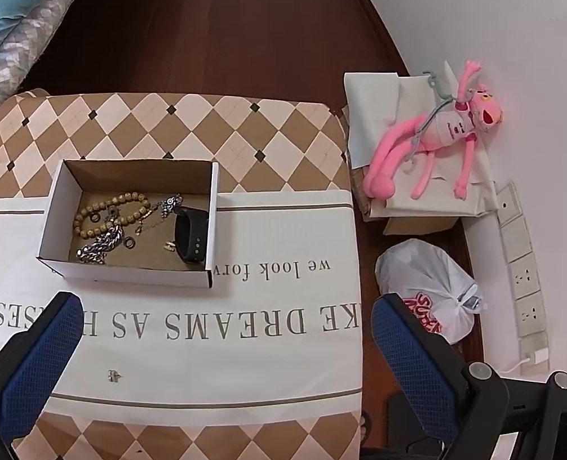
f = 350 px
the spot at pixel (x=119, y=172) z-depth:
358mm
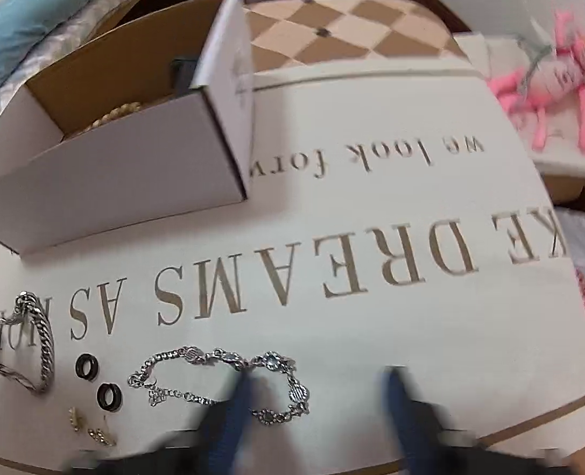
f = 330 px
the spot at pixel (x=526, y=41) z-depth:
568mm
